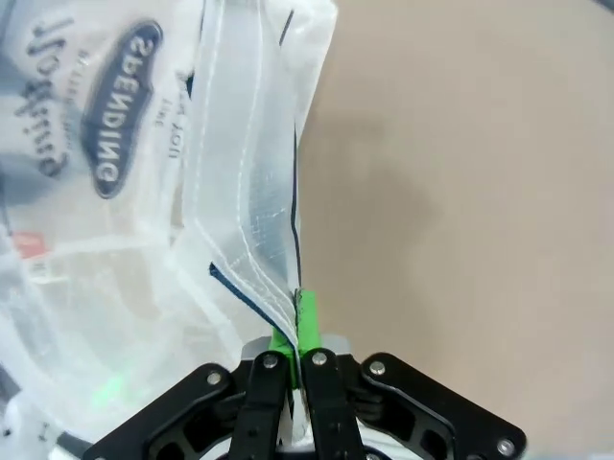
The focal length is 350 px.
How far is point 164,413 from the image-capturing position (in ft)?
0.255

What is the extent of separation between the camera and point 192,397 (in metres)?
0.084

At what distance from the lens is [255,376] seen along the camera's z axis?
93 millimetres
